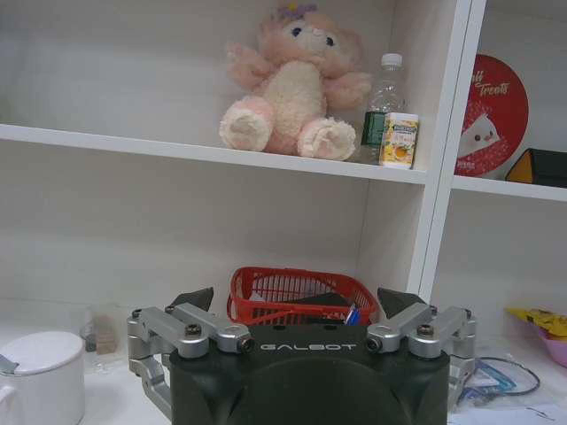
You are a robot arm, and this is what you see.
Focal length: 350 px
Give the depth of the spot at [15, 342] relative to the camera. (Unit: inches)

I'd say 16.0 in.

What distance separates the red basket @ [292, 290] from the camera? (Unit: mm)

I'd estimate 727 mm.

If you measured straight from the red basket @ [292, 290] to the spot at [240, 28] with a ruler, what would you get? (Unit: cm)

approx 52.6 cm

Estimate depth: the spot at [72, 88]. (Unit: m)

Estimated at 0.650 m.

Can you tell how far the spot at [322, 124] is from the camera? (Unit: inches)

Close to 19.0 in.

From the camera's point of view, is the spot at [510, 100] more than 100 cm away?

No.

